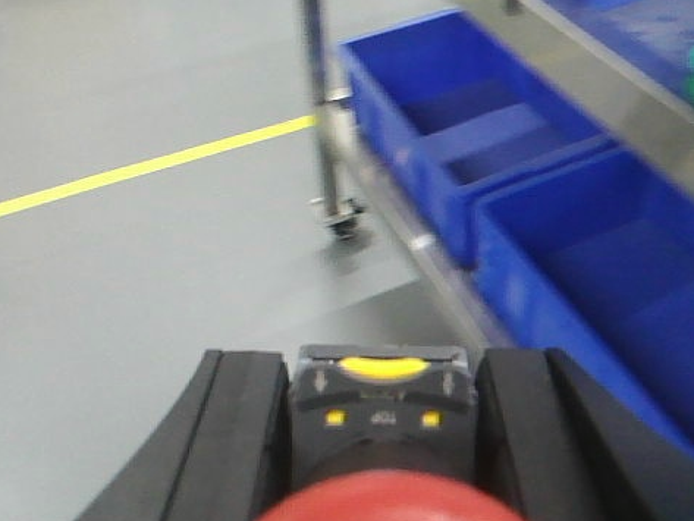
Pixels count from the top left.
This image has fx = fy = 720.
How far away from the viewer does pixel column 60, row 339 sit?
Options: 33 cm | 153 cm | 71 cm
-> 153 cm
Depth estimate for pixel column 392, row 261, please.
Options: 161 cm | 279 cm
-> 161 cm
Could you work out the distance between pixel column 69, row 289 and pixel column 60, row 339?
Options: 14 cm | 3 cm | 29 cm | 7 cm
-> 14 cm
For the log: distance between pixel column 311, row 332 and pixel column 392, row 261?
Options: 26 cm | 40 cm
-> 26 cm
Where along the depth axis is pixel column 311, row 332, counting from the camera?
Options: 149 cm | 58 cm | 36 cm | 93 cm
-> 149 cm
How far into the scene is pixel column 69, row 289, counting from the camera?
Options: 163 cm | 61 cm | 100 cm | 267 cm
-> 163 cm
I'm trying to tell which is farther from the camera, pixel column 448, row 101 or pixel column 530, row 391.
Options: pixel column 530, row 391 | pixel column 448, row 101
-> pixel column 448, row 101
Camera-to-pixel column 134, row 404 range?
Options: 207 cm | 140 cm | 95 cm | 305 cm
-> 140 cm
